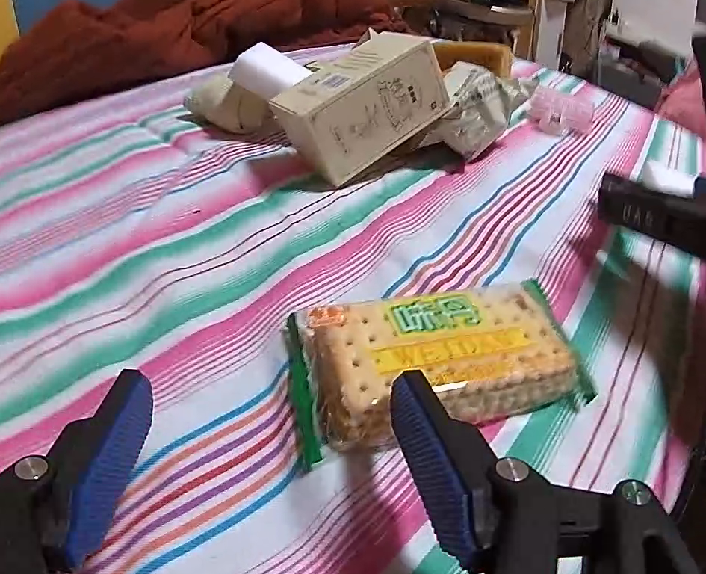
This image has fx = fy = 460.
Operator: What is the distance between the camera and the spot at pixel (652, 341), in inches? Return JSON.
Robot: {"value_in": 7.1}
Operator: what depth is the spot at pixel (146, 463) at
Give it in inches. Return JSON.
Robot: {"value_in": 4.9}
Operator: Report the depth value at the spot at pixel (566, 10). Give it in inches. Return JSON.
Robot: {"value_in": 75.9}
